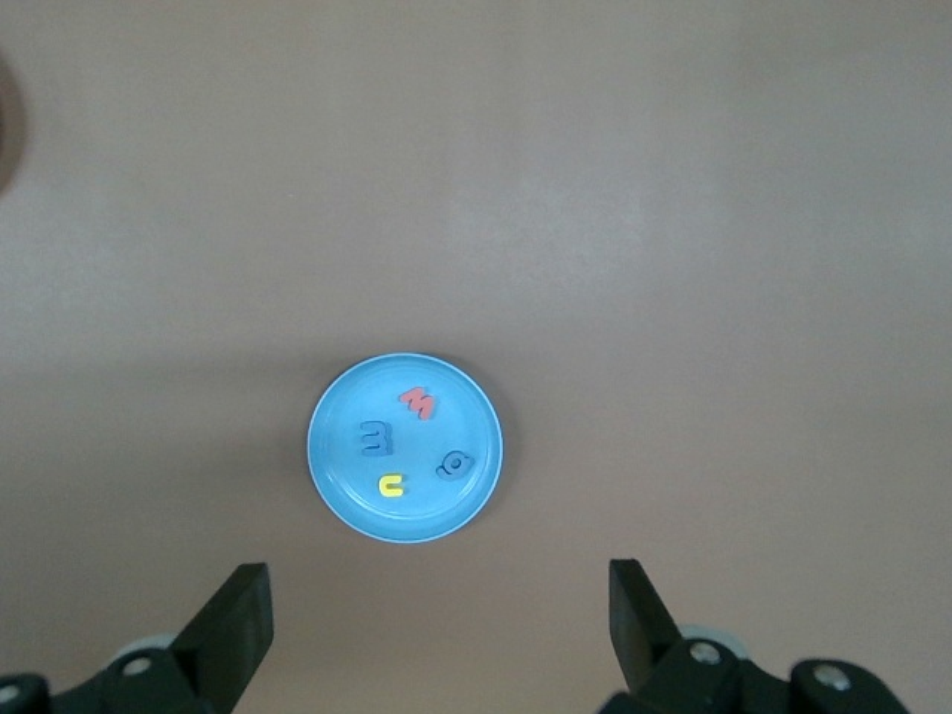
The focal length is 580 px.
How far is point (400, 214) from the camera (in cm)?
57.6
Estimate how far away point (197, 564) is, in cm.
61.8
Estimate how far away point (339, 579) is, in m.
0.621
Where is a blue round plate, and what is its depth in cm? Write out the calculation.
Pixel: (405, 435)
Endpoints: (308, 447), (502, 447)
Apparent size = 502 − 308 = 194 px
Actual size ≈ 19.6 cm
Distance from the camera = focal length × actual size / apparent size = 580 × 19.6 / 194 = 58.6 cm
